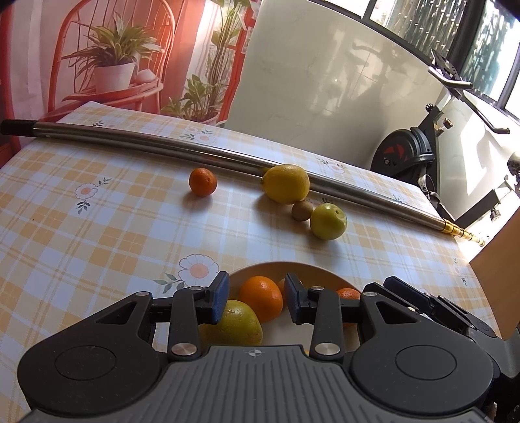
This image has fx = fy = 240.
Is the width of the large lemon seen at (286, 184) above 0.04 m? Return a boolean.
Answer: true
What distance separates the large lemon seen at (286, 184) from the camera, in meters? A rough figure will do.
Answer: ~0.31 m
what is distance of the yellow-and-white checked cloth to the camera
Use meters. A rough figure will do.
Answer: ~0.22 m
